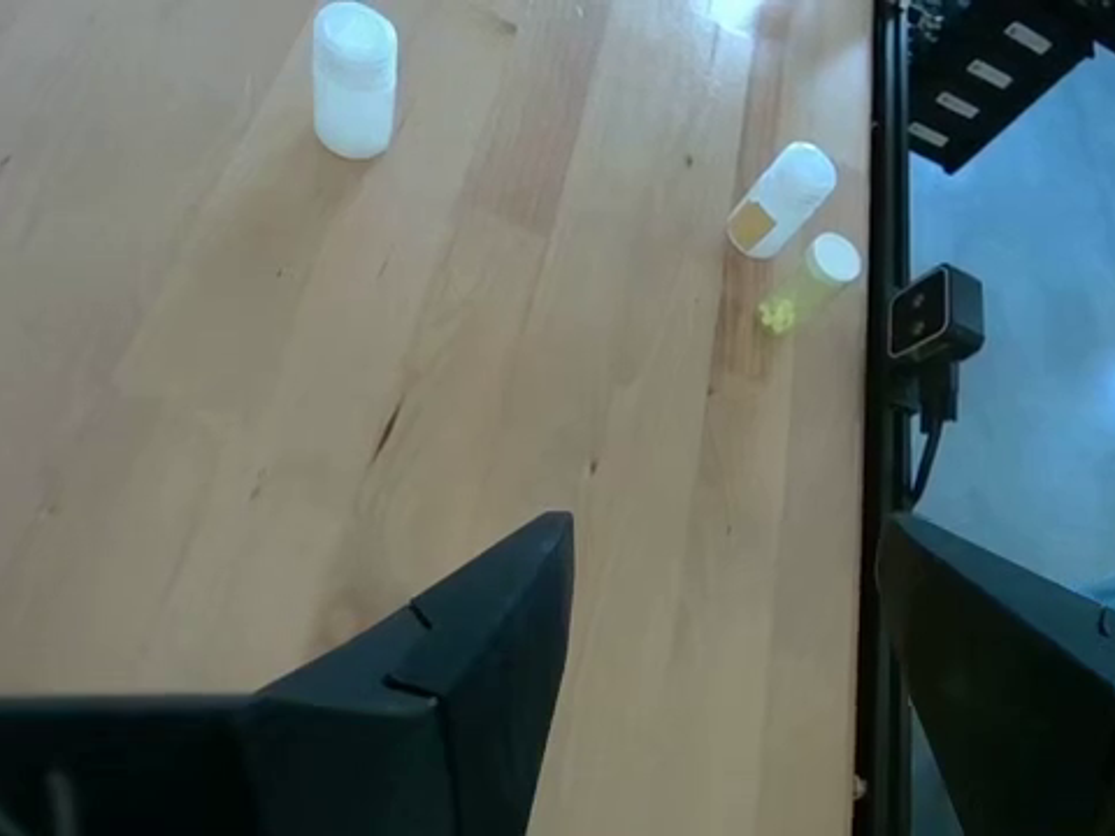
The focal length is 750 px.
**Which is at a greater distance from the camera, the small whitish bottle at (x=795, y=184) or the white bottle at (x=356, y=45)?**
small whitish bottle

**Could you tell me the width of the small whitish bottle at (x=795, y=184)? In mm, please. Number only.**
32

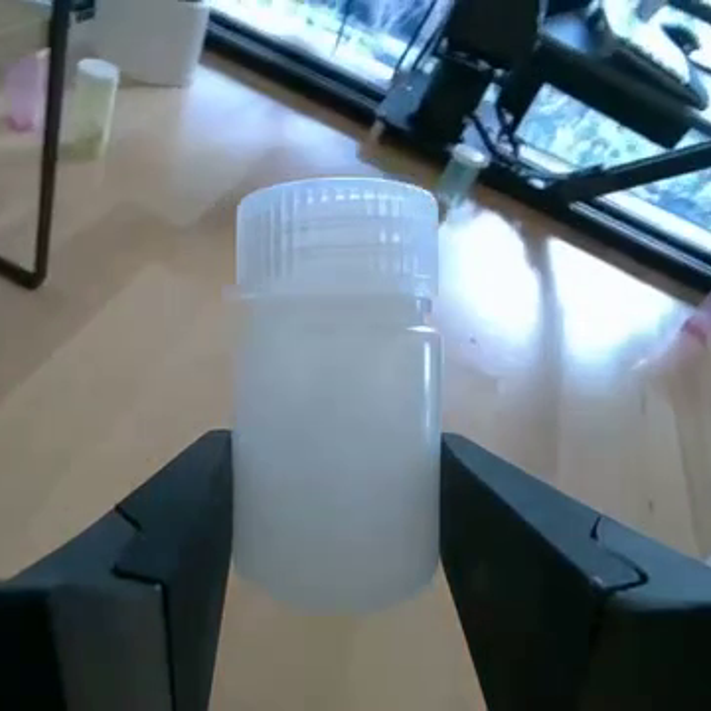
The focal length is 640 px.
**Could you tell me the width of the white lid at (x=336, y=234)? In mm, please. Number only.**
16

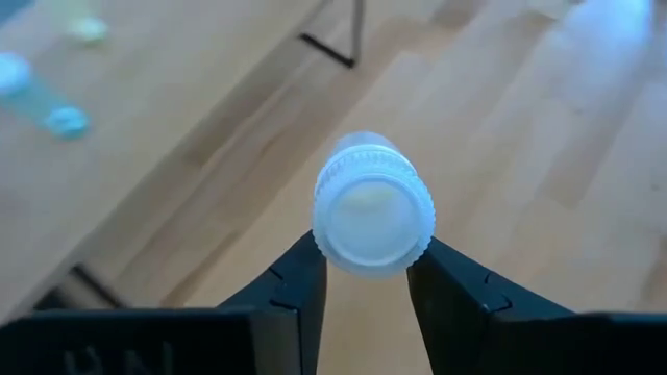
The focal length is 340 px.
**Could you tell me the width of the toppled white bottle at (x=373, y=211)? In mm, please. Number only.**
32

